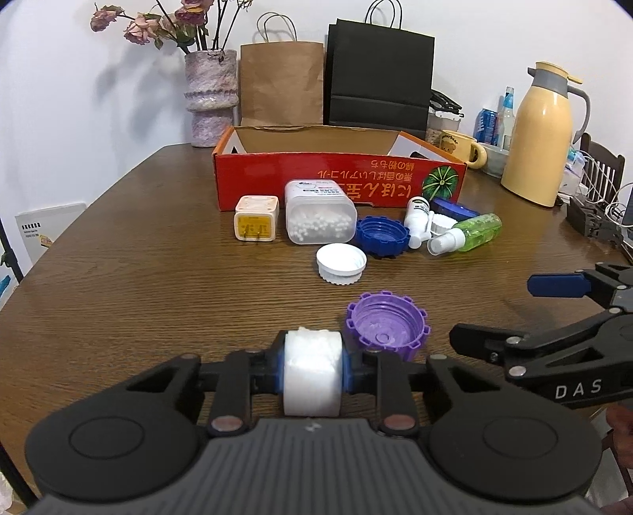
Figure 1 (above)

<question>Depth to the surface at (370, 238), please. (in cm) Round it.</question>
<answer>27 cm</answer>
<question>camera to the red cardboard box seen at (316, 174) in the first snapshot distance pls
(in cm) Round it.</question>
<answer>33 cm</answer>
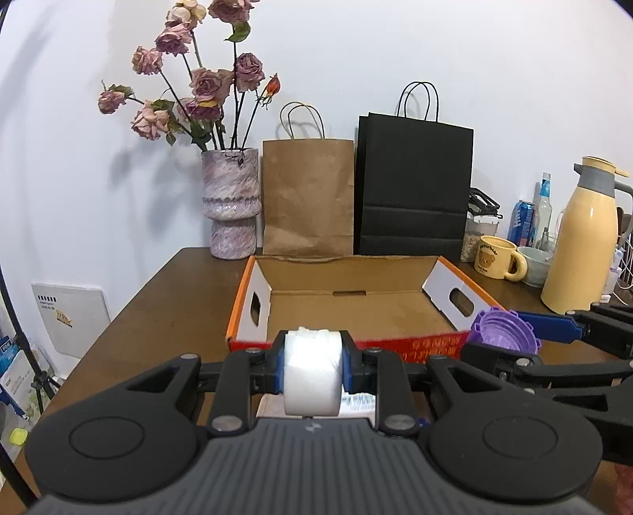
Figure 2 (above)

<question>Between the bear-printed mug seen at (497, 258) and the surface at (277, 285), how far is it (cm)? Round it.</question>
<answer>49 cm</answer>
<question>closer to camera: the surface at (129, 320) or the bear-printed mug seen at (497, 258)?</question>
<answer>The surface at (129, 320)</answer>
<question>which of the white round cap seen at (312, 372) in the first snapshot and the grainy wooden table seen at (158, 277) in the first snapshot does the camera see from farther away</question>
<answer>The grainy wooden table</answer>
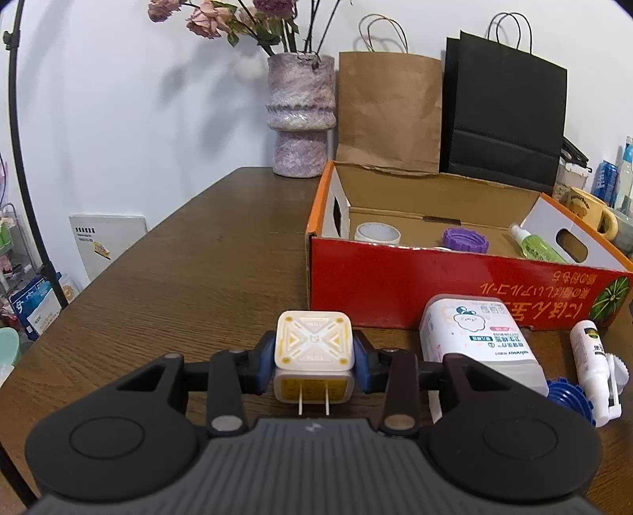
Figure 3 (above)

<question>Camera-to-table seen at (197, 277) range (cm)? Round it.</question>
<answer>26 cm</answer>
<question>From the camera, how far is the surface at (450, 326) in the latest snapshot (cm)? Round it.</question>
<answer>15 cm</answer>
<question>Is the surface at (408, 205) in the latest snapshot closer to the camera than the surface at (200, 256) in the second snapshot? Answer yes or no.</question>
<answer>Yes</answer>
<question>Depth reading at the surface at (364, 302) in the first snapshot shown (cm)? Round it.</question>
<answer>19 cm</answer>
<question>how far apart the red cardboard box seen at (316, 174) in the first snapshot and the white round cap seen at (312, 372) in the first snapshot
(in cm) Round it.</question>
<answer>27 cm</answer>
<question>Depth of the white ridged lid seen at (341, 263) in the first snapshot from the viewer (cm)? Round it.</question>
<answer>24 cm</answer>
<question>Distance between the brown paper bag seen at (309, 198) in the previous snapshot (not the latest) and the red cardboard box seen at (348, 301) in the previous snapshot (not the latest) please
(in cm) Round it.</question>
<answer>27 cm</answer>
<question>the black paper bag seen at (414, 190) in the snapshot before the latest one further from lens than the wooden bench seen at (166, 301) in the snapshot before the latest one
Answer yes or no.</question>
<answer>Yes</answer>
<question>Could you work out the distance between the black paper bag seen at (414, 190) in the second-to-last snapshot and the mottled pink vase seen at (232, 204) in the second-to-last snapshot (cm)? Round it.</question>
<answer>39 cm</answer>
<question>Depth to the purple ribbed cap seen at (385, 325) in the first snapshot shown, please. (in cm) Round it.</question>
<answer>19 cm</answer>
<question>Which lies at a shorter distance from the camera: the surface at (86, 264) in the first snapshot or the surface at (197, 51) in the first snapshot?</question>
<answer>The surface at (86, 264) in the first snapshot</answer>
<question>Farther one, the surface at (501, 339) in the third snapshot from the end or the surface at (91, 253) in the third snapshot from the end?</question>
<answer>The surface at (91, 253) in the third snapshot from the end</answer>
